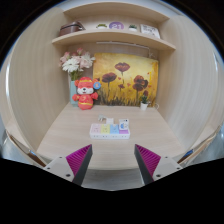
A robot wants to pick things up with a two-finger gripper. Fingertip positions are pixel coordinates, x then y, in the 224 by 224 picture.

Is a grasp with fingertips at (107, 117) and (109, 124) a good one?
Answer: No

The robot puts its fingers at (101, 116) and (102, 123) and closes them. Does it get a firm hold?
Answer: Yes

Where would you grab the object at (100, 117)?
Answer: [[97, 120], [106, 119]]

